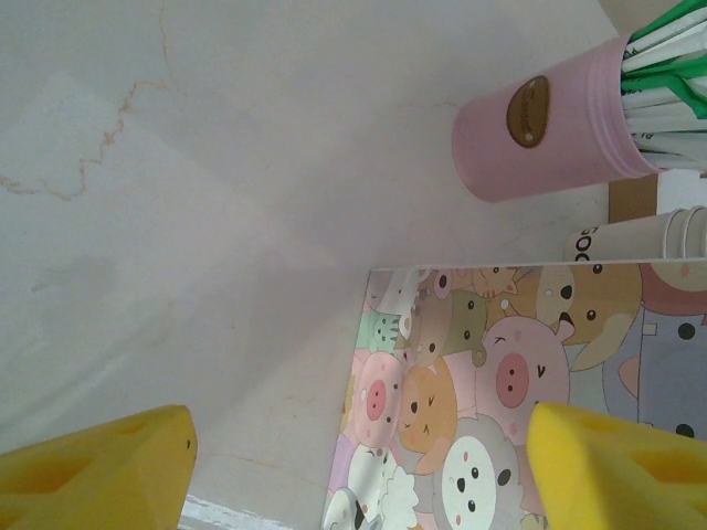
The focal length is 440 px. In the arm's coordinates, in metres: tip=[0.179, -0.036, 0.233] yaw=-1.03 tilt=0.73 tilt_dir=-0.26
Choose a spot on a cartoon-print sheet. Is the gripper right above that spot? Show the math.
Cartoon-print sheet: at (462, 348)
Spot straight below the gripper: (175, 330)
Offset right in the picture ≈ 0.132 m
Offset up in the picture ≈ -0.008 m
Picture right, in the arm's axes = (cos(yaw), sin(yaw)) = (cos(-1.03), sin(-1.03)) = (0.515, -0.857)
Picture up, in the arm's axes = (-sin(yaw), cos(yaw)) = (0.857, 0.515)
Move = offset right × picture right + offset up × picture up = 0.132 × (0.515, -0.857) + (-0.008) × (0.857, 0.515) = (0.061, -0.117) m
Target = tip + move = (0.179, -0.036) + (0.061, -0.117) = (0.240, -0.153) m
Length of the move = √(0.061² + (-0.117)²) = 0.132 m
Lined up (within 0.02 m)? 0.132 ≥ 0.02, so no
